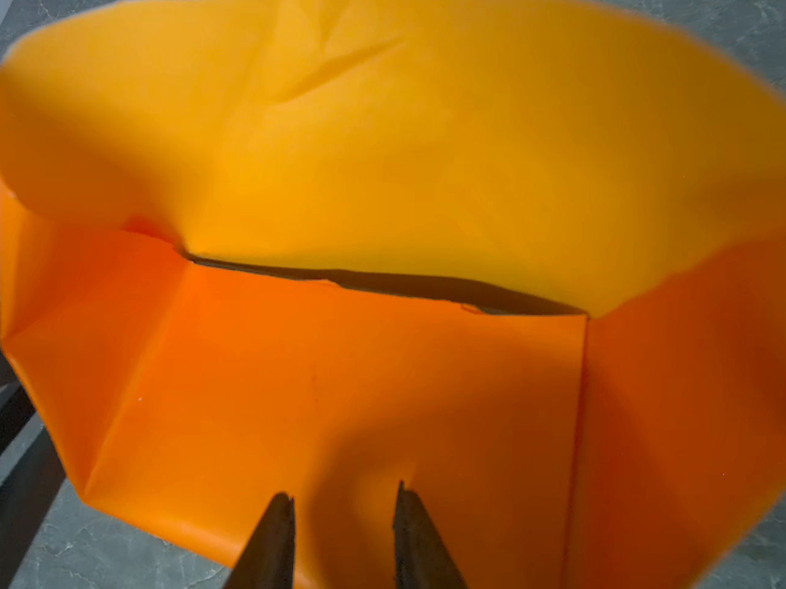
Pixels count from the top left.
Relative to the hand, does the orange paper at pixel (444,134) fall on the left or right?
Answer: right
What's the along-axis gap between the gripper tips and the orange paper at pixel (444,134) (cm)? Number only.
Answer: 1.5
